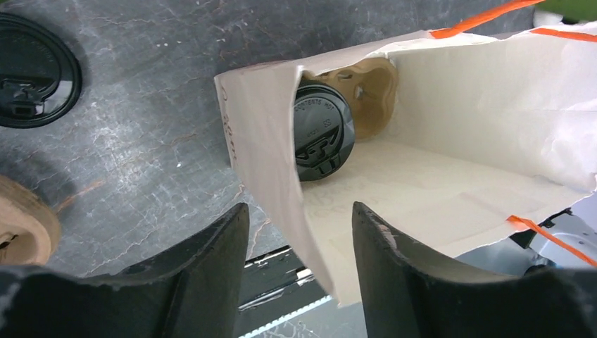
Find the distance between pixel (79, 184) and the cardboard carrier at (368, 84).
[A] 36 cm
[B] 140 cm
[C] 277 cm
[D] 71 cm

A

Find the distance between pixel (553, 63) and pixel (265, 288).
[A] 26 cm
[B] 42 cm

B

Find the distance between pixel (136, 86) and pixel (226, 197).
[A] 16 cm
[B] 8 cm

A

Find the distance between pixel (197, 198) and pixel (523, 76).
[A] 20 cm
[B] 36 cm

B

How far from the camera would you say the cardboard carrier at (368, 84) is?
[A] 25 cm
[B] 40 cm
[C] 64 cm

B

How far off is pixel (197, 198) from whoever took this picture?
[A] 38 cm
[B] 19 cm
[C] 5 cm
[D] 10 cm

A

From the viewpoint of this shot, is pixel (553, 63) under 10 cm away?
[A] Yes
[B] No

B

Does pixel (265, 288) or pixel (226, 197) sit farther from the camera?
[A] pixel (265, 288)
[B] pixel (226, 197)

A

